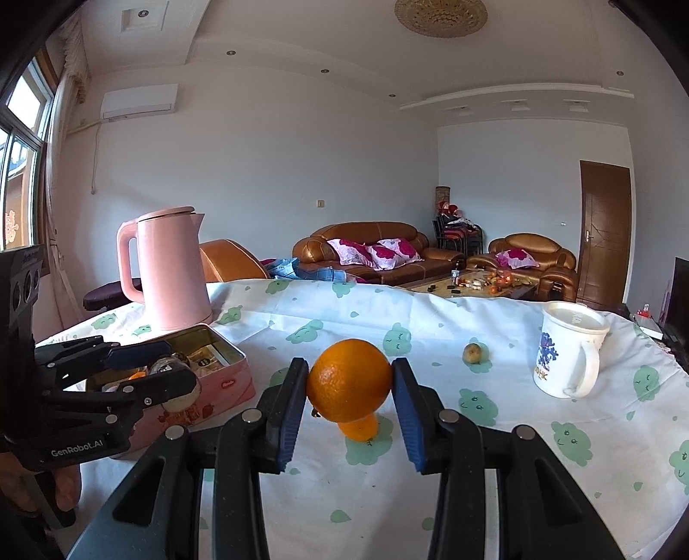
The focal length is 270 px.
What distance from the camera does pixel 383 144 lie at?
11.094 feet

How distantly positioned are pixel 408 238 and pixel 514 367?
3.437 metres

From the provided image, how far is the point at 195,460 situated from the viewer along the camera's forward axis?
61mm

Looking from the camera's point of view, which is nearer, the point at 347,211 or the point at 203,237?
the point at 203,237

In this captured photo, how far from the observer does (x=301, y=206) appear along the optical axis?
2849 mm

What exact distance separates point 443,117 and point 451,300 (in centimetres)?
462.5

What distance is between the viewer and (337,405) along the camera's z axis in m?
0.105

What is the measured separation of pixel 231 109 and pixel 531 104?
12.809 feet

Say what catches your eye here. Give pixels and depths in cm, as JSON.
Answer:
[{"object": "small brownish fruit", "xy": [473, 353], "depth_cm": 32.0}, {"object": "large orange", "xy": [349, 386], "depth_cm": 10.4}, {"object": "white mug", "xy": [569, 356], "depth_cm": 20.9}]

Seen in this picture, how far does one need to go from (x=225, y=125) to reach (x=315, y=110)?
1.150m

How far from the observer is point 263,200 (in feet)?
8.391

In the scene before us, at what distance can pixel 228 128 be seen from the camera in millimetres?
2092

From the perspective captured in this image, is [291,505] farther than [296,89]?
No

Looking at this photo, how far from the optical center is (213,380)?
0.230 metres

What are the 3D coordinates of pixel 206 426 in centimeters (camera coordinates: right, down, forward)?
(-14.2, 13.0, 21.4)

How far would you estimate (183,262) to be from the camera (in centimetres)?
40.1

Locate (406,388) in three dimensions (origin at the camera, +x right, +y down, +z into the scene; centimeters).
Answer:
(2.2, 3.5, 9.4)

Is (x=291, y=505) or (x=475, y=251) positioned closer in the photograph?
(x=291, y=505)
